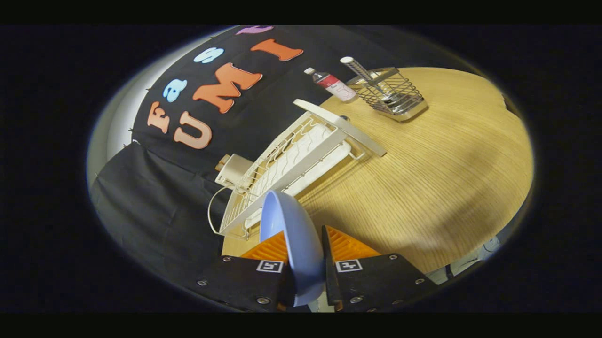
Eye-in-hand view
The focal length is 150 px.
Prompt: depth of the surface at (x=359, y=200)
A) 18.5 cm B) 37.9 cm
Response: A)

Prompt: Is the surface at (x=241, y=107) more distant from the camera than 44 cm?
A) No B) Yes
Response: B)

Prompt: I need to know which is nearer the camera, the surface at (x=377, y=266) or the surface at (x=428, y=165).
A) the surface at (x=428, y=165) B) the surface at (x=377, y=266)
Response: B)

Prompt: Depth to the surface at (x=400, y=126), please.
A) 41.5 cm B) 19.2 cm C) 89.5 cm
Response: B)

